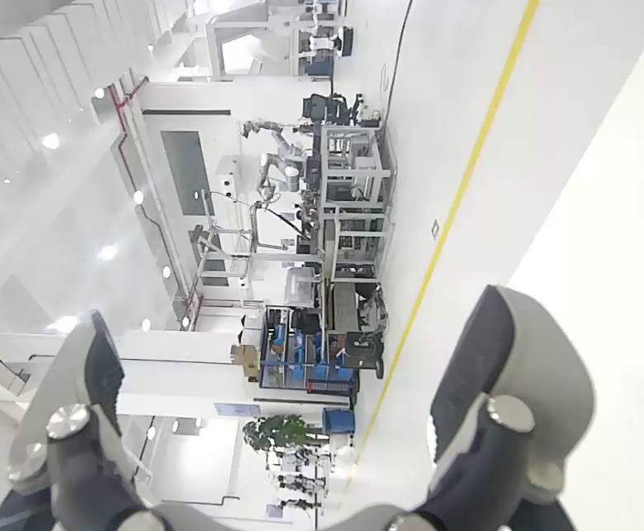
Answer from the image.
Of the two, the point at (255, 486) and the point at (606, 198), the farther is the point at (255, 486).
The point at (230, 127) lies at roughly 6.9 m from the camera.
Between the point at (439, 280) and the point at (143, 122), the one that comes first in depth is the point at (439, 280).
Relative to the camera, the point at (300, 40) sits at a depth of 6.9 m.
